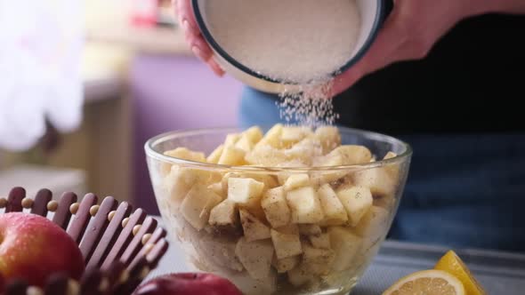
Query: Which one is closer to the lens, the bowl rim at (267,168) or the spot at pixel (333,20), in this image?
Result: bowl rim at (267,168)
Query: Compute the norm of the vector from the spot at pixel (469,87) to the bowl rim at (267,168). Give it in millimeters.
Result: 370
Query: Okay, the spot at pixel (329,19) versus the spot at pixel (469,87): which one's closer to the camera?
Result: spot at pixel (329,19)
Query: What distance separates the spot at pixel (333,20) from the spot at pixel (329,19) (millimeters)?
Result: 4
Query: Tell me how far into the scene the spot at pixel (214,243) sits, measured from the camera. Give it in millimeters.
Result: 740
